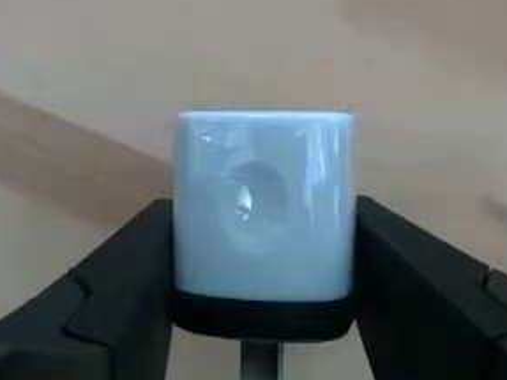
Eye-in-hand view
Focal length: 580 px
how wide the white charger block near <265, 161> is (cm)?
2.8

